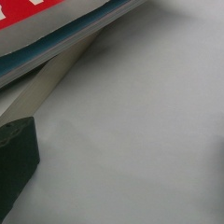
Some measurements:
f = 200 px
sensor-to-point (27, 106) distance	10.3 cm
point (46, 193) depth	9.0 cm
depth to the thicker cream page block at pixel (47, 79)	10.8 cm
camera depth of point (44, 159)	9.7 cm
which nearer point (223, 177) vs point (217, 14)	Point (223, 177)
